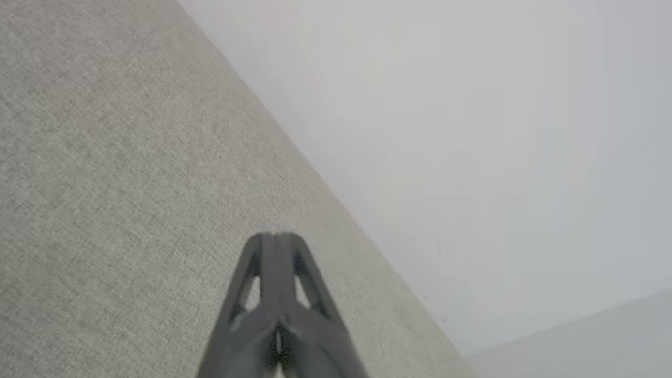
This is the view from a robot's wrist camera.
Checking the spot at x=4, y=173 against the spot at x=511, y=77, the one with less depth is the spot at x=4, y=173.
